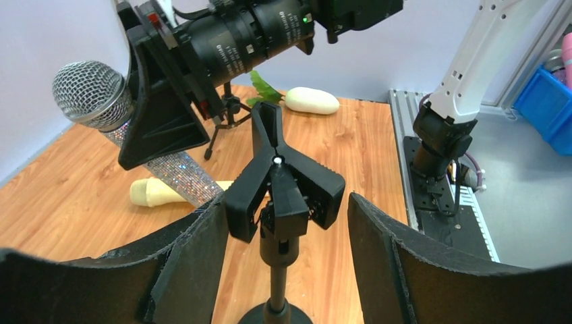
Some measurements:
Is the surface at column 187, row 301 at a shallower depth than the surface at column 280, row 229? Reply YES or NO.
YES
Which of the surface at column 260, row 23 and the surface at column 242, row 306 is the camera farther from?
Comparing the surface at column 242, row 306 and the surface at column 260, row 23, the more distant object is the surface at column 242, row 306.
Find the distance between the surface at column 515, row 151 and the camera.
The estimated depth of the surface at column 515, row 151 from the camera is 25 inches.
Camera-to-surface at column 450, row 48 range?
The depth of the surface at column 450, row 48 is 28 inches.
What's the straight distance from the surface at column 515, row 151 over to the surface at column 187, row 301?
The direct distance between the surface at column 515, row 151 and the surface at column 187, row 301 works out to 30 inches.
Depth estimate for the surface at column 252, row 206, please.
The depth of the surface at column 252, row 206 is 5 inches.
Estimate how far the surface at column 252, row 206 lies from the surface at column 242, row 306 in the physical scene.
The actual distance between the surface at column 242, row 306 and the surface at column 252, row 206 is close to 13 inches.
